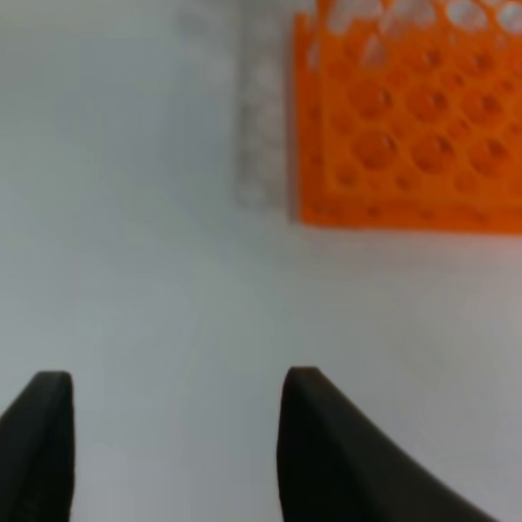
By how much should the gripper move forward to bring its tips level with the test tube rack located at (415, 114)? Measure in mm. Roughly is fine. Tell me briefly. Around 348 mm forward.
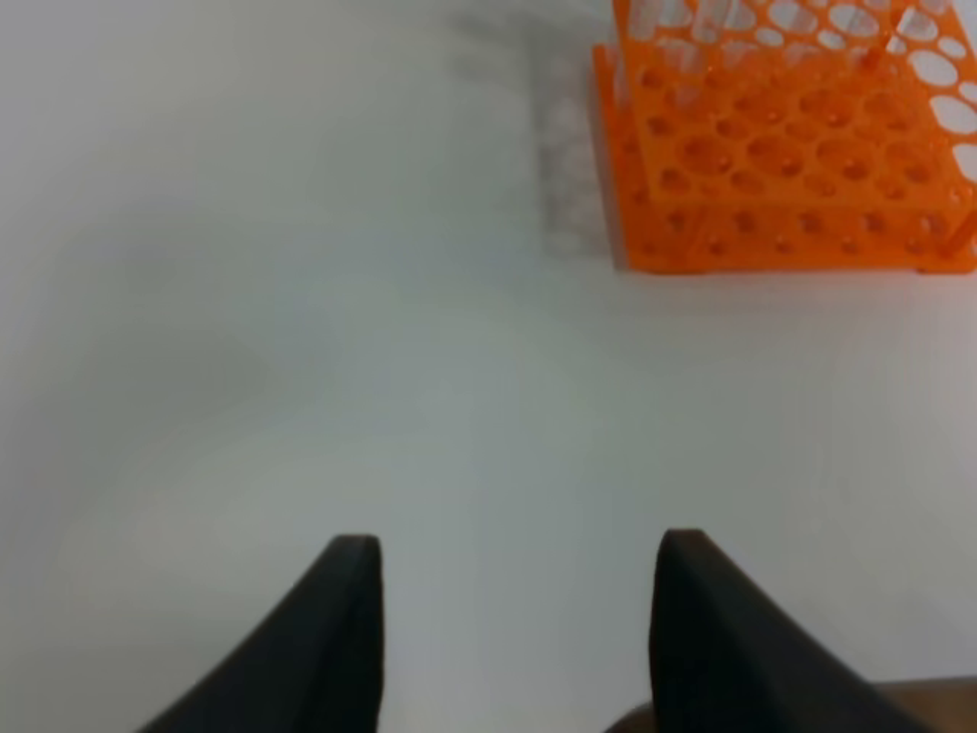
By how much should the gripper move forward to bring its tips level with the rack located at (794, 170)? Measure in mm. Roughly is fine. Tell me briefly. Around 374 mm forward.
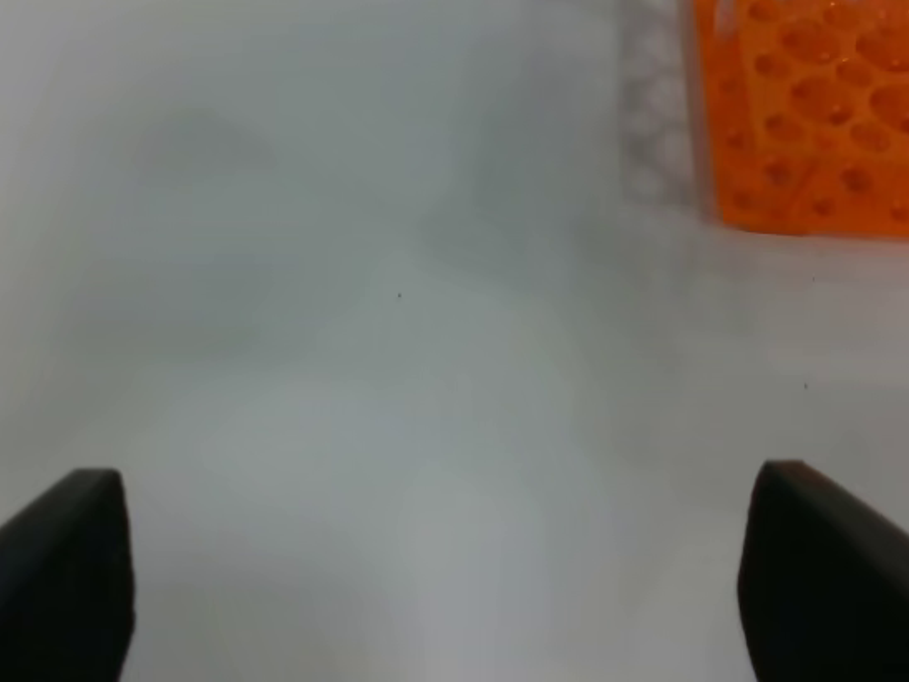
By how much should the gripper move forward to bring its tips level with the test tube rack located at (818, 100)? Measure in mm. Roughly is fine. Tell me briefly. Around 347 mm forward.
